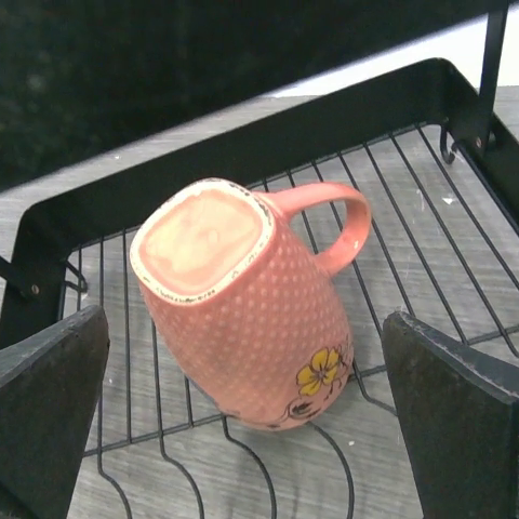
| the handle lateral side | right |
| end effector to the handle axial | 6 cm |
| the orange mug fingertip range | 1 cm |
